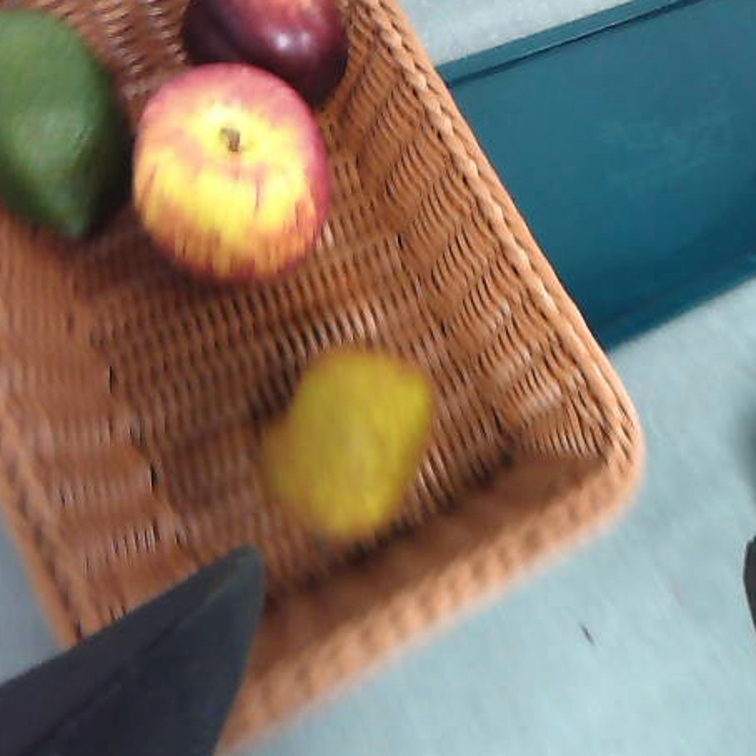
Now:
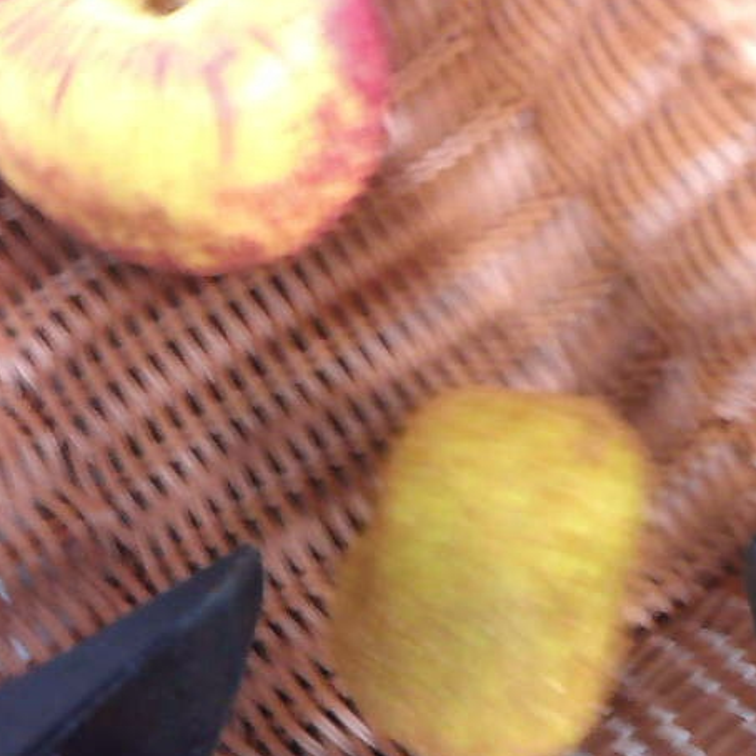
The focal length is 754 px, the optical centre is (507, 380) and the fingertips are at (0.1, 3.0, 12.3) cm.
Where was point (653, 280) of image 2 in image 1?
[459, 322]
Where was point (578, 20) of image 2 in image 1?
[428, 188]
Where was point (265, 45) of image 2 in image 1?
[280, 172]
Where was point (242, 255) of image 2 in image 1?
[245, 270]
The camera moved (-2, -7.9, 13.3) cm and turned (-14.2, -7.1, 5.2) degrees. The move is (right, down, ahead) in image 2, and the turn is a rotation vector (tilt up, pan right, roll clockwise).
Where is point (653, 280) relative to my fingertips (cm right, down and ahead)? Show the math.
In image 1: (459, 322)
Lens distortion: small
Without the rotation = (459, 322) rotated by (14.2, 7.1, -5.2) degrees = (539, 127)
Shift in y = 127 - 280 = -153 px
Pixels from centre = 127 - 380 = -253 px
Depth = (focal length × move down - pixels from centre × move ahead) / shift = (754 × (-7.9) - (-253) × 13.3) / (-153) = (-5956.6 - (-3364.9)) / (-153) = -2591.7 / (-153) = 16.9 cm
Right of the camera = (x - centre x) × depth / focal length = (653 - 507) × 16.9 / 754 = 3.3 cm
Down from the camera = (y - centre y) × depth / focal length = (280 - 380) × 16.9 / 754 = -2.2 cm
Offset = (right, down, depth) - fingertips = (3.3, -2.2, 16.9) - (0.1, 3.0, 12.3) = (3.2, -5.2, 4.6) cm
Would the fingertips close on that exact spot? no
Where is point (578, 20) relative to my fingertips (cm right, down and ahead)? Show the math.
In image 1: (428, 188)
Lens distortion: small
Without the rotation = (428, 188) rotated by (14.2, 7.1, -5.2) degrees = (491, -22)
Shift in x = 491 - 578 = -87 px
Pixels from centre = 491 - 507 = -16 px
Depth = (focal length × move right - pixels from centre × move ahead) / shift = (754 × (-2) - (-16) × 13.3) / (-87) = (-1508 - (-212.8)) / (-87) = -1295.2 / (-87) = 14.9 cm
Right of the camera = (x - centre x) × depth / focal length = (578 - 507) × 14.9 / 754 = 1.4 cm
Down from the camera = (y - centre y) × depth / focal length = (20 - 380) × 14.9 / 754 = -7.1 cm
Offset = (right, down, depth) - fingertips = (1.4, -7.1, 14.9) - (0.1, 3.0, 12.3) = (1.3, -10.1, 2.6) cm
Would the fingertips close on that exact spot? no
